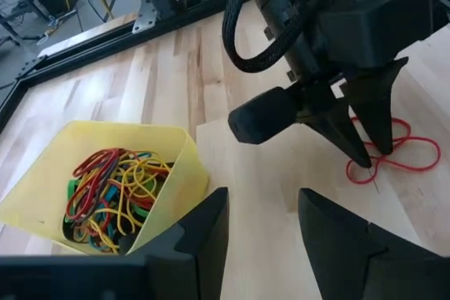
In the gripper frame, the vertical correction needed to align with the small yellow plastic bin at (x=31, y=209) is 10.3 cm down.
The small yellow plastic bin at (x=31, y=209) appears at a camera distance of 29.2 cm.
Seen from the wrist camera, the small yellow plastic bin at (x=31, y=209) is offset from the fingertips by 23.9 cm left.
